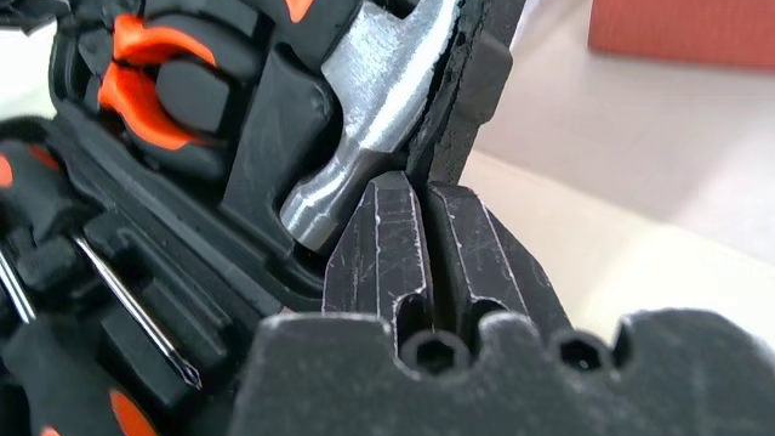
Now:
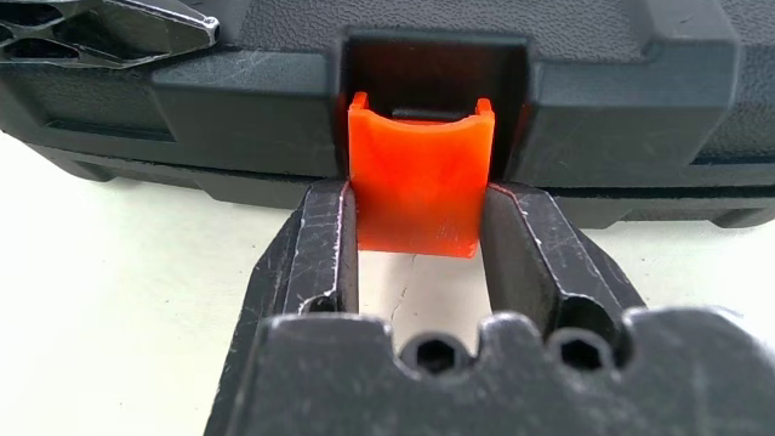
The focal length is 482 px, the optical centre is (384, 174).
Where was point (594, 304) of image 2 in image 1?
on the gripper
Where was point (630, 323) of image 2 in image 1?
on the gripper
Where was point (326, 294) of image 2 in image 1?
on the gripper
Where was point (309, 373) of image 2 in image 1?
on the gripper
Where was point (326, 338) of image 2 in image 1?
on the gripper
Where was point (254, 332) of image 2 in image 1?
on the gripper
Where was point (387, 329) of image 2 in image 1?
on the gripper
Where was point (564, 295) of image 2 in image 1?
on the gripper
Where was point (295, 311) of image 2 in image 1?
on the gripper
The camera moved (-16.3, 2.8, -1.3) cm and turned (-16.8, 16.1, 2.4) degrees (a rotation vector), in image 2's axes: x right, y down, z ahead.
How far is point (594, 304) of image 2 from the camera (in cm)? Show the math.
Same point in image 1: it moves with the camera, so can't triangulate
Estimated depth: about 6.3 cm
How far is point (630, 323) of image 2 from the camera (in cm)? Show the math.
Same point in image 1: it moves with the camera, so can't triangulate
Estimated depth: about 5.3 cm
